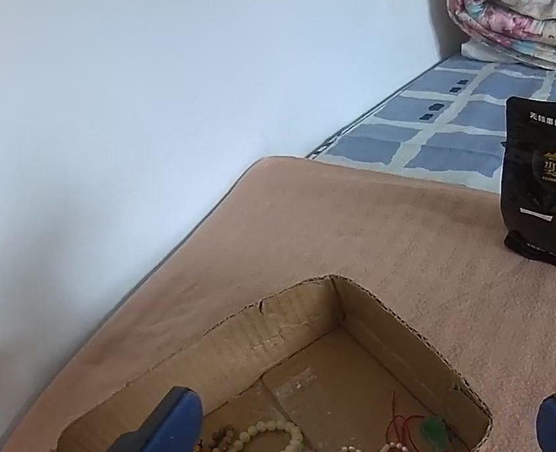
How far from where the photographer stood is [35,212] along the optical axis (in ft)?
1.192

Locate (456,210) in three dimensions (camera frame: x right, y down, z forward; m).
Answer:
(0.186, -0.019, 0.396)

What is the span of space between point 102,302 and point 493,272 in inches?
16.54

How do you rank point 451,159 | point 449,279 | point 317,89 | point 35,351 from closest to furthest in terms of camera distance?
point 449,279, point 35,351, point 451,159, point 317,89

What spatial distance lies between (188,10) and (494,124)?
1.579ft

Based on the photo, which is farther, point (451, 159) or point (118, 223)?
point (451, 159)

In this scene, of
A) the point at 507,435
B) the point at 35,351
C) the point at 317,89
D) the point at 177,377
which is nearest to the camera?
the point at 507,435

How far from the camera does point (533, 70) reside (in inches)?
29.34

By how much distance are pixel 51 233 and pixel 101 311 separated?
11.3 centimetres

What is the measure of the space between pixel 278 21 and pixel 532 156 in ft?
1.356

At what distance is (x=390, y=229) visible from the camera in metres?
0.404

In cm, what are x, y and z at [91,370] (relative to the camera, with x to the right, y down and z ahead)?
(-20.0, 13.9, 37.0)

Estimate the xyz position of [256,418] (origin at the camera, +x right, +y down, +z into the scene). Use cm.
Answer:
(-2.1, 14.0, 27.5)

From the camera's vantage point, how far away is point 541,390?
0.720 ft

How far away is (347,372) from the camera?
11.14 inches

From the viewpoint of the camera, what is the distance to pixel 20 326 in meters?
0.364

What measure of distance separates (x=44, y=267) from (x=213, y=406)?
240 mm

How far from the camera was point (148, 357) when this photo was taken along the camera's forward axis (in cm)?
36.2

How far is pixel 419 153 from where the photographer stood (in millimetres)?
543

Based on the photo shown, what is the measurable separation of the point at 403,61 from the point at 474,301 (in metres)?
0.675

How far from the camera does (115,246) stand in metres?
0.444

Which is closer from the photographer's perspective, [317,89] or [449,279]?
[449,279]

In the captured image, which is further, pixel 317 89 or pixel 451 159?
pixel 317 89
